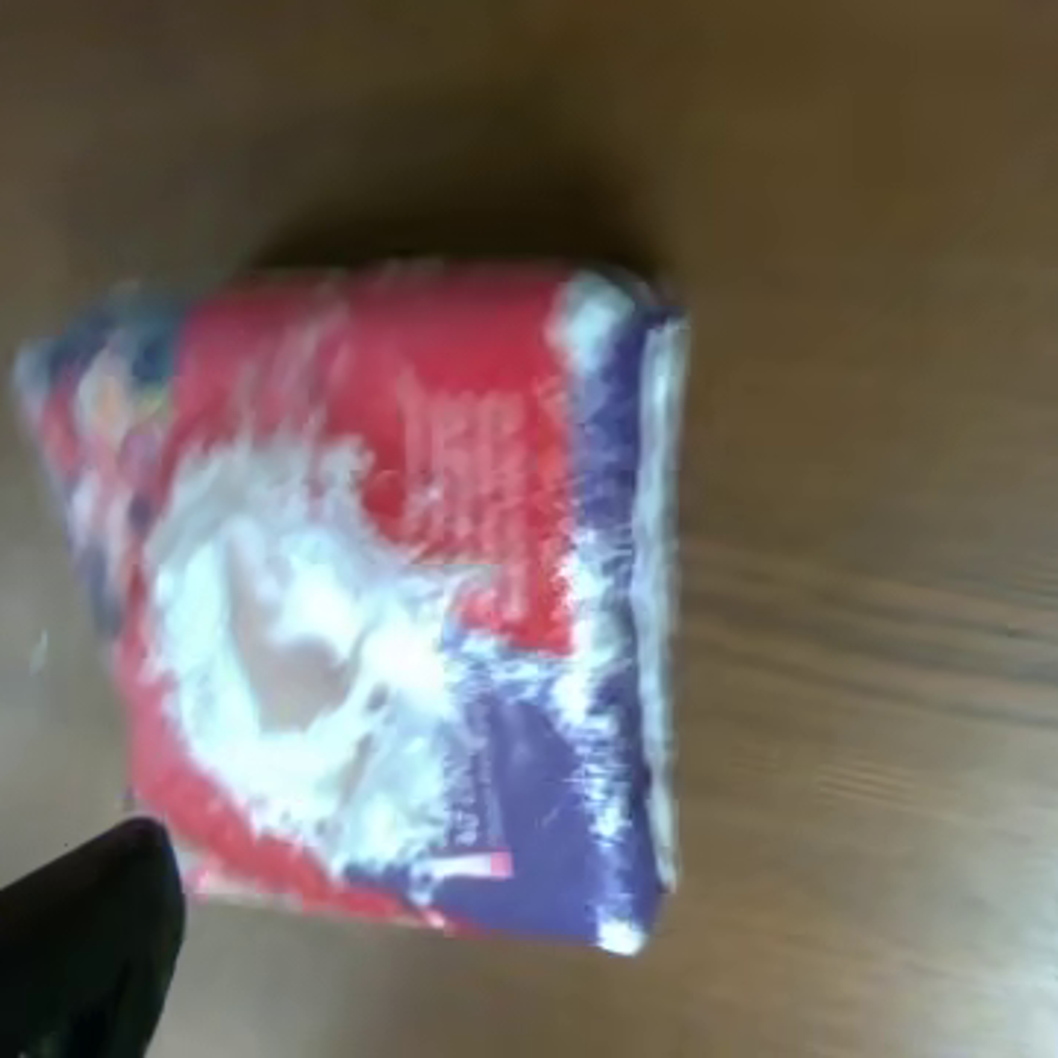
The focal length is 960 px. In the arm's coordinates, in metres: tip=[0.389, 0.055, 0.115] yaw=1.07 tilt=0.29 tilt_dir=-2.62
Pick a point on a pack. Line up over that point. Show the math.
Pack: pixel (371, 592)
Going straight down, the gripper lands at: (770, 530)
Error right in the image: about -0.060 m
Error up in the image: about 0.004 m
Image right, in the arm's axes = (cos(yaw), sin(yaw)) = (cos(1.07), sin(1.07)) = (0.480, 0.877)
Image up, in the arm's axes = (-sin(yaw), cos(yaw)) = (-0.877, 0.480)
Move = error right * image right + error up * image up = -0.060 * (0.480, 0.877) + 0.004 * (-0.877, 0.480) = (-0.032, -0.051) m
Goal = tip + move = (0.389, 0.055) + (-0.032, -0.051) = (0.357, 0.004) m
Distance to move = sqrt((-0.032)^2 + (-0.051)^2) = 0.060 m
Lined up before the move (within 0.02 m)? 0.060 >= 0.02, so no
